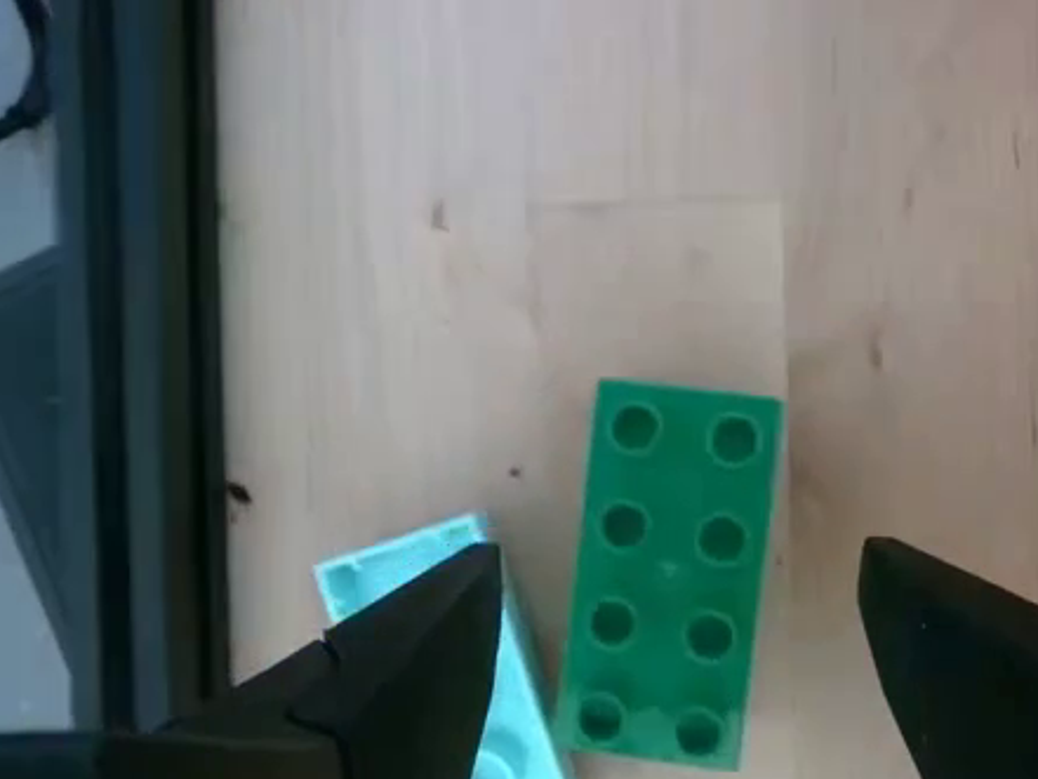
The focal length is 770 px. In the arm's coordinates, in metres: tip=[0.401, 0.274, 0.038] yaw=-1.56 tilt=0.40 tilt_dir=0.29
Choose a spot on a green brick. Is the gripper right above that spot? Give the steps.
Green brick: pixel (669, 573)
Where the gripper would land: (678, 555)
Offset right in the picture: about -0.001 m
Offset up in the picture: about -0.003 m
Picture right, in the arm's axes = (cos(yaw), sin(yaw)) = (cos(-1.56), sin(-1.56)) = (0.011, -1.000)
Picture up, in the arm's axes = (-sin(yaw), cos(yaw)) = (1.000, 0.011)
Move = offset right * picture right + offset up * picture up = -0.001 * (0.011, -1.000) + (-0.003) * (1.000, 0.011) = (-0.003, 0.001) m
Target = tip + move = (0.401, 0.274) + (-0.003, 0.001) = (0.398, 0.275) m
Distance to move = sqrt((-0.003)^2 + 0.001^2) = 0.003 m
Lined up (within 0.02 m)? 0.003 < 0.02, so yes
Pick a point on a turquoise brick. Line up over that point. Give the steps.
Turquoise brick: pixel (519, 749)
Where the gripper would land: (678, 555)
Offset right in the picture: about -0.028 m
Offset up in the picture: about -0.037 m
Picture right, in the arm's axes = (cos(yaw), sin(yaw)) = (cos(-1.56), sin(-1.56)) = (0.011, -1.000)
Picture up, in the arm's axes = (-sin(yaw), cos(yaw)) = (1.000, 0.011)
Move = offset right * picture right + offset up * picture up = -0.028 * (0.011, -1.000) + (-0.037) * (1.000, 0.011) = (-0.037, 0.028) m
Target = tip + move = (0.401, 0.274) + (-0.037, 0.028) = (0.364, 0.302) m
Distance to move = sqrt((-0.037)^2 + 0.028^2) = 0.046 m
Lined up to begin with (within 0.02 m)? 0.046 >= 0.02, so no
